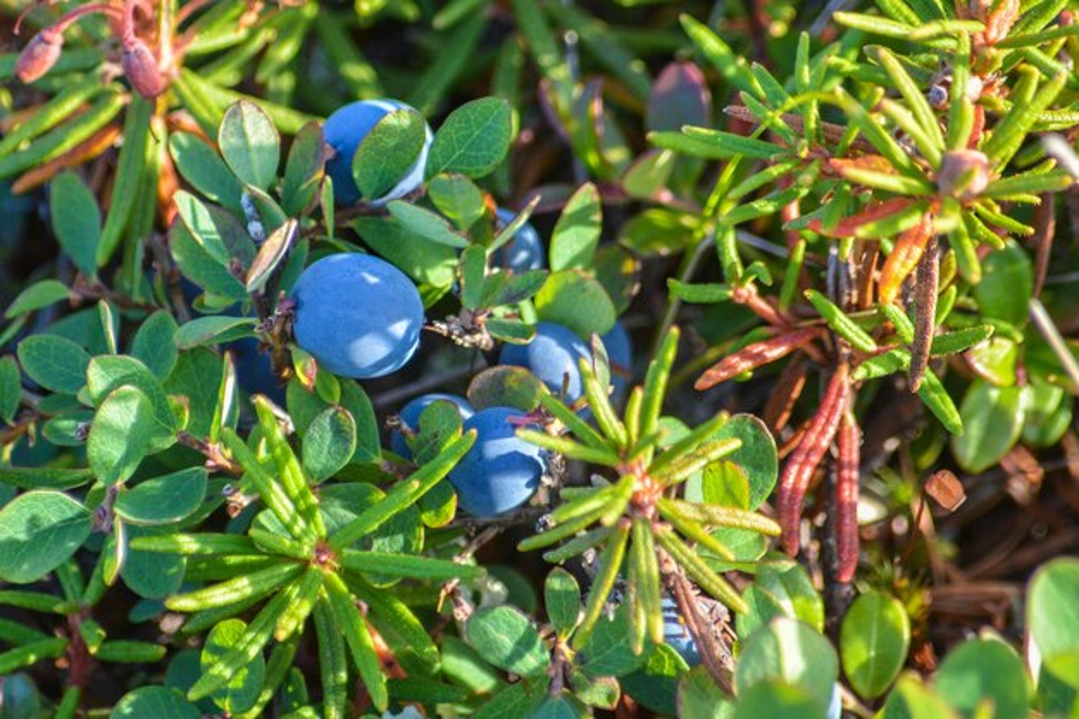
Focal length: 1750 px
### Estimate the camera's range to the spot at column 226, row 187.
Roughly 14.0 cm.

### Which has more distance from the camera: the green leaf at pixel column 130, row 176 or the blueberry at pixel column 357, row 316?
The green leaf is farther.

### What's the extra depth of the spot at column 740, row 2 beyond the spot at column 779, row 107?
The spot at column 740, row 2 is farther by 4.7 cm.

### What's the z-distance of the spot at column 1071, row 473 from the camera?
Somewhere near 15.8 cm.

### From where this photo was taken, how far away is the dark green leaf at pixel column 874, row 642?
The depth is 13.1 cm.

### Can you estimate how far the spot at column 740, row 2 is from the dark green leaf at pixel column 874, row 642?
Best guess: 7.3 cm.

### If you measured straight from the green leaf at pixel column 130, row 176 to the blueberry at pixel column 357, row 316 with a ruler, what would you get?
Roughly 3.9 cm in a straight line.

